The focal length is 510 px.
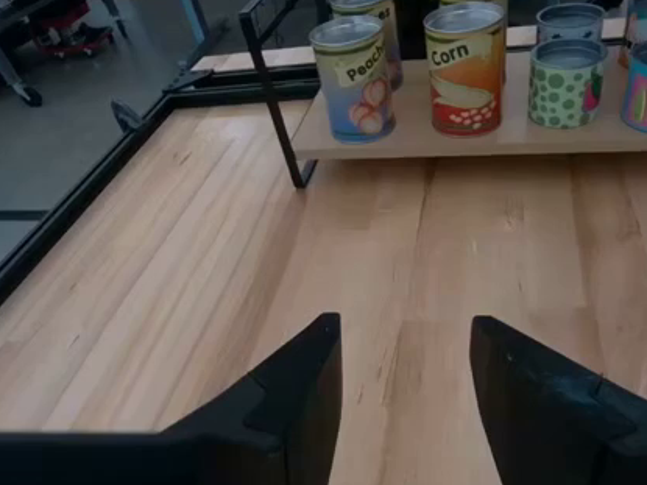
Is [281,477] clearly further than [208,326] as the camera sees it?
No

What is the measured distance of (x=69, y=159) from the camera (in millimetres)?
2915

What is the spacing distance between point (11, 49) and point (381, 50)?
4398 mm

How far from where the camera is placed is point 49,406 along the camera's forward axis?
0.406 m

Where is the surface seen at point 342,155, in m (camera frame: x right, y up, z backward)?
(0.020, 0.087, -0.509)

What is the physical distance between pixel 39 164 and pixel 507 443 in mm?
3306

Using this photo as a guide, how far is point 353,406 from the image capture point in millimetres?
343

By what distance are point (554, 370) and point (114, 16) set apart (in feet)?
16.562

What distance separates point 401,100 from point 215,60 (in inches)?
17.49

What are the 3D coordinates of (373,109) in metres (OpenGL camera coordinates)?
(0.049, 0.127, -0.485)

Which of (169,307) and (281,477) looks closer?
(281,477)

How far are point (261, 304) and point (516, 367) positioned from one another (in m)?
0.369

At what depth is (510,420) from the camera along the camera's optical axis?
0.082 meters

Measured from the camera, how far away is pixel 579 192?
45.2cm

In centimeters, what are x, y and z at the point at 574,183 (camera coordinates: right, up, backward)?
(24.0, 5.7, -46.3)

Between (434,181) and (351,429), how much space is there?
10.82 inches

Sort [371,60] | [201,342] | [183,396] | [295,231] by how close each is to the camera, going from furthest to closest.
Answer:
1. [295,231]
2. [371,60]
3. [201,342]
4. [183,396]

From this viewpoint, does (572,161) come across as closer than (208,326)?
No

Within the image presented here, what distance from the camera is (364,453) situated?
1.039ft

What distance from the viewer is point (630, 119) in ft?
1.399

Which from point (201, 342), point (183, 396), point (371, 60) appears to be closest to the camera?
point (183, 396)

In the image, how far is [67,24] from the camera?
413.2cm

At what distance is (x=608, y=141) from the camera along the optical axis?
1.395ft
